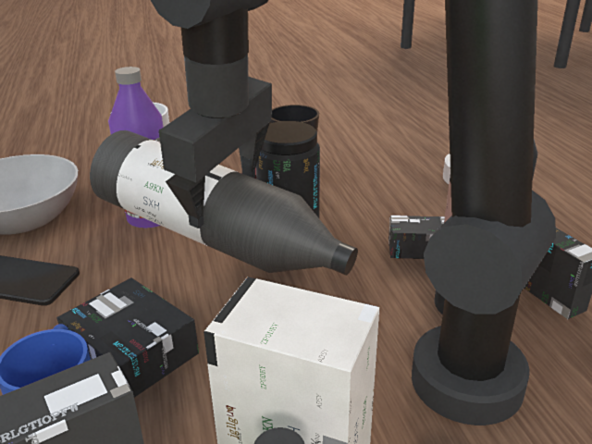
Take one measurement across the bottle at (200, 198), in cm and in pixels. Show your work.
Actual span ≈ 31.6 cm
Opposite edges: (95, 153), (353, 264)
Span in the image = sqrt((353 - 95)^2 + (264 - 153)^2) = 281 px
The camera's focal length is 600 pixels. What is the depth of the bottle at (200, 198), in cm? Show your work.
Distance from the camera = focal length * actual span / span in the image = 600 * 31.6 / 281 = 67.5 cm
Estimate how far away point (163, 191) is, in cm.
64.3
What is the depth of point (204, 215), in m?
0.624
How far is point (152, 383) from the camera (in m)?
0.566
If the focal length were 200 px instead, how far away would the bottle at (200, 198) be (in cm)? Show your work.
Distance from the camera = focal length * actual span / span in the image = 200 * 31.6 / 281 = 22.5 cm
